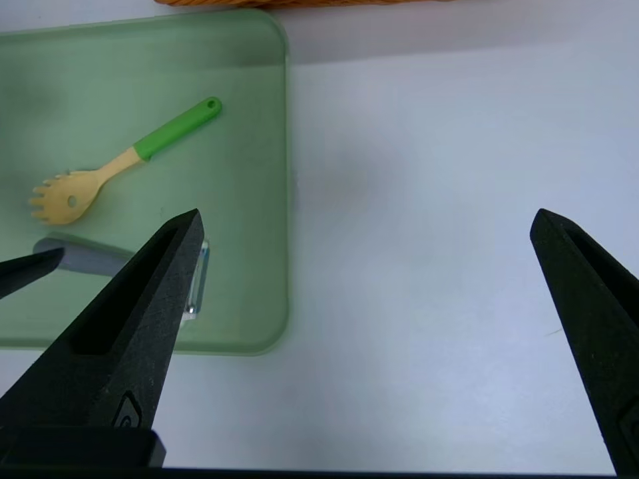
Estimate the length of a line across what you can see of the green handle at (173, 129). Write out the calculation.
True span ≈ 7.7 cm
Edges: (137, 154), (219, 100)
Span in the image = √((219 - 137)² + (154 - 100)²) = 98 px
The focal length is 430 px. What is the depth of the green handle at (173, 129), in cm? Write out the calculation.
Depth = focal length · true span / span in the image = 430 · 7.7 / 98 = 33.8 cm
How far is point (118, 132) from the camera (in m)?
0.358
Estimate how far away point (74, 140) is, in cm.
36.4
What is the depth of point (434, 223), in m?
0.322
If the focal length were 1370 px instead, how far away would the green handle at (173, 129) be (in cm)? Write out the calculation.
Depth = focal length · true span / span in the image = 1370 · 7.7 / 98 = 107.6 cm
